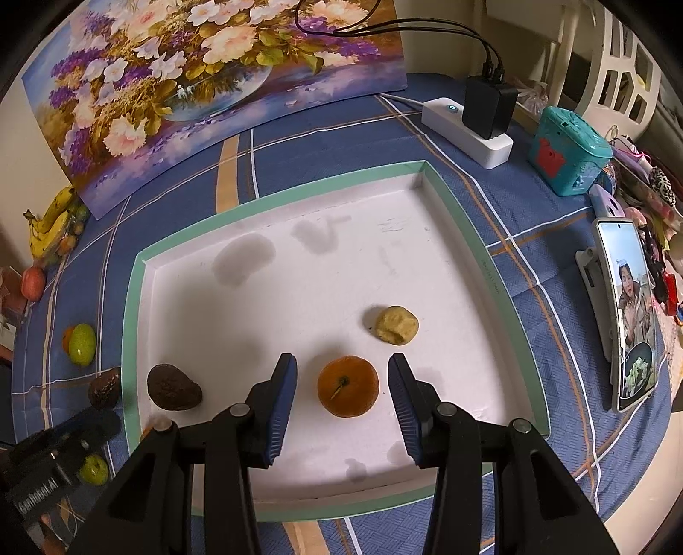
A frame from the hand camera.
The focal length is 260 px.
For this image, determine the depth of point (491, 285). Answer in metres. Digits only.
0.155
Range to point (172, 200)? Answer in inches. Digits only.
10.4
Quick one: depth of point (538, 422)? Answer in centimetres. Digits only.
11.2
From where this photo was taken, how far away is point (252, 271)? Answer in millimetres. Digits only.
204
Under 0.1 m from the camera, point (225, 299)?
No
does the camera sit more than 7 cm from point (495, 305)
Yes
